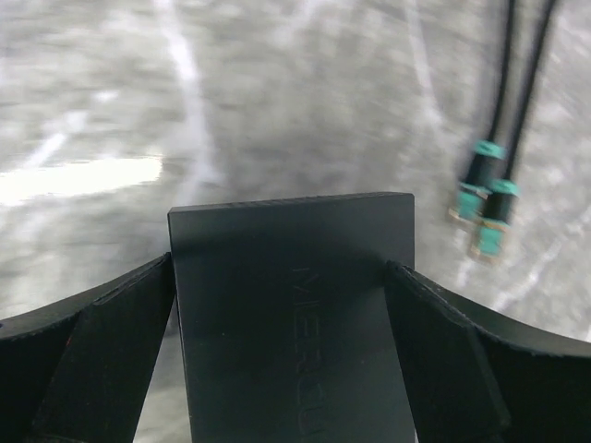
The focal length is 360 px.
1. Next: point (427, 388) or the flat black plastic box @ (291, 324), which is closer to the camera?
point (427, 388)
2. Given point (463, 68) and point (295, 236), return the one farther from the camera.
point (463, 68)
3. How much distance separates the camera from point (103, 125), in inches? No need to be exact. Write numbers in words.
six inches
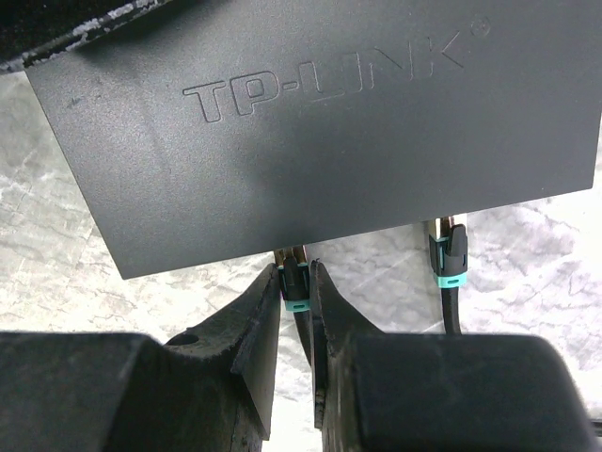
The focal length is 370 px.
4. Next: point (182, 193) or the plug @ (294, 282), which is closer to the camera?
point (182, 193)
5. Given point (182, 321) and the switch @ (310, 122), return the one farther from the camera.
point (182, 321)
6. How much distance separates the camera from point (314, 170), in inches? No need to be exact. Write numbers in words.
four inches
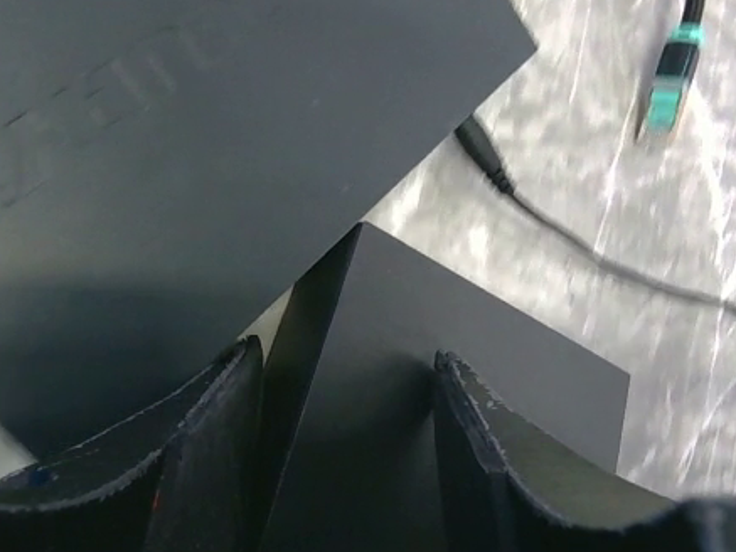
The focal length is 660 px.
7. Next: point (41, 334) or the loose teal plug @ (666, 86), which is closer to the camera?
point (41, 334)
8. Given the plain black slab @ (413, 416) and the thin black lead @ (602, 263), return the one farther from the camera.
the thin black lead
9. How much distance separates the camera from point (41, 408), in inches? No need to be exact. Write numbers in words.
four inches
